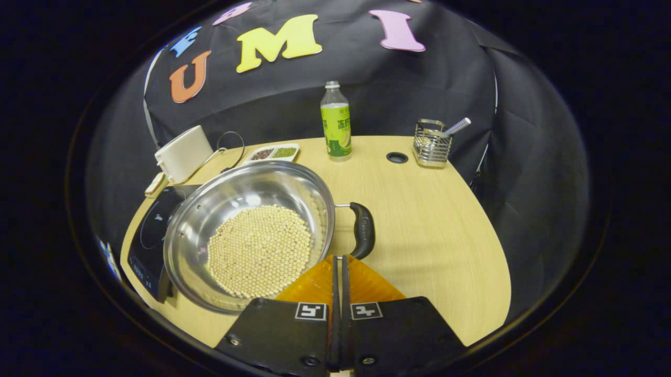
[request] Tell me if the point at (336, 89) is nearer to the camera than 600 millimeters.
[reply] yes
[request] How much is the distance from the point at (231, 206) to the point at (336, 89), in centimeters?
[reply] 34.1 centimeters
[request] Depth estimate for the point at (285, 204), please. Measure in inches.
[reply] 10.8 inches
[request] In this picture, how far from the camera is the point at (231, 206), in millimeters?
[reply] 271 millimeters
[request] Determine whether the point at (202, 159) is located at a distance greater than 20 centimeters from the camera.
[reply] yes
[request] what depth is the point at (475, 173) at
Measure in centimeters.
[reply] 66.6 centimeters
